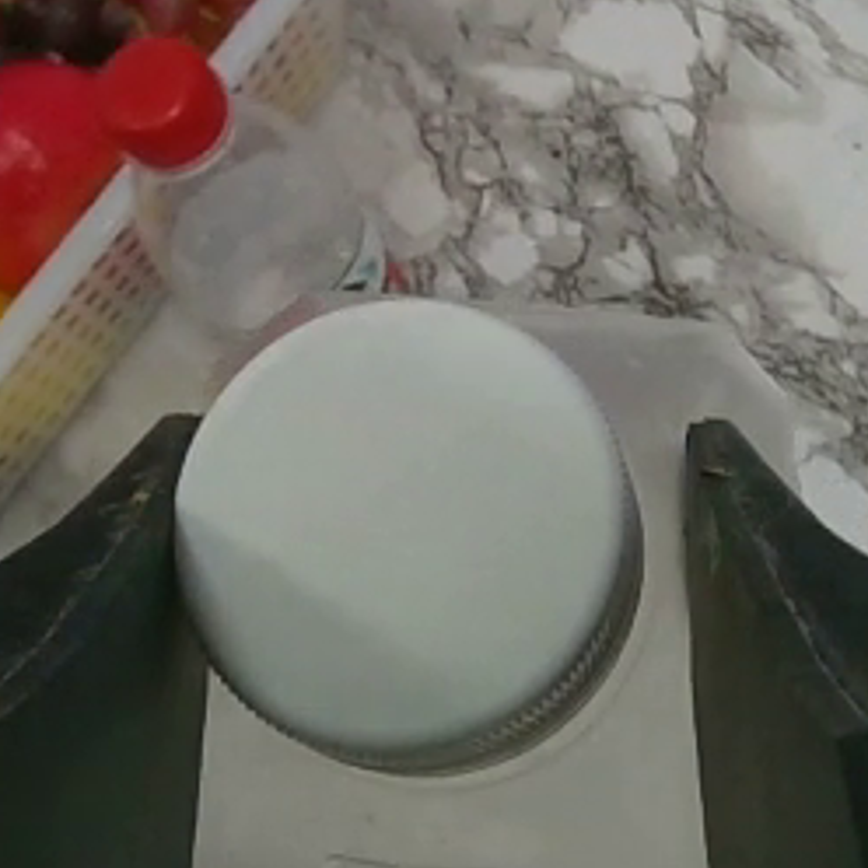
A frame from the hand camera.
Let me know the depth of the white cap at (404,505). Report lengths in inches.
4
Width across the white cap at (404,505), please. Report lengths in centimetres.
4
